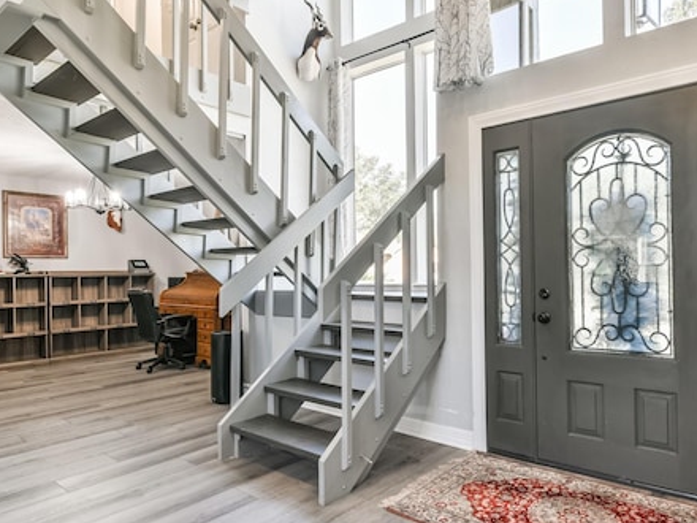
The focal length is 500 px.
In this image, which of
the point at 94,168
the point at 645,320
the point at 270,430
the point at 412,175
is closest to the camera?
the point at 645,320

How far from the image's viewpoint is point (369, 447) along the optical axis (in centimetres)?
273

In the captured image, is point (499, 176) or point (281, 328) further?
point (281, 328)

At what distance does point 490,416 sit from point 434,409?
0.44 meters

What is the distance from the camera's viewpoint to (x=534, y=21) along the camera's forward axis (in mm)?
3134

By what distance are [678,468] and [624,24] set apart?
2.38 meters

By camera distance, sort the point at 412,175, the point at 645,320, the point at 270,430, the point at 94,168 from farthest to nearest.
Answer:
the point at 412,175 → the point at 94,168 → the point at 270,430 → the point at 645,320

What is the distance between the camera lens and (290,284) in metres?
4.80

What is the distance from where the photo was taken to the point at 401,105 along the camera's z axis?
15.4 ft

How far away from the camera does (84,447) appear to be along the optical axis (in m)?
3.59

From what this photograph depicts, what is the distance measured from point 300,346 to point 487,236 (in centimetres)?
146

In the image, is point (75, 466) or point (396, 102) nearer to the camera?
point (75, 466)

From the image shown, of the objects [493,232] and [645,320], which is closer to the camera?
[645,320]

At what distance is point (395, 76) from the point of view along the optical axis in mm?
4773

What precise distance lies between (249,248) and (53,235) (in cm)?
504

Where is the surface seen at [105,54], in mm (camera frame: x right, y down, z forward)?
(-1304, -1122, 2918)

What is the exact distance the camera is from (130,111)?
309 cm

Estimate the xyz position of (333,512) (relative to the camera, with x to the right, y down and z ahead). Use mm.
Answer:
(-64, 1218, 2451)

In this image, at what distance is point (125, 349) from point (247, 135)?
4.57 m

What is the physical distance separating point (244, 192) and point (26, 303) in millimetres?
5141

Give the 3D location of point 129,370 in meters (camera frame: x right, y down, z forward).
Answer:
(-2.59, 1.31, 6.35)

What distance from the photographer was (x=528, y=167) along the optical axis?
117 inches

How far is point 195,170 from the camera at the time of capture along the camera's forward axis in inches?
131
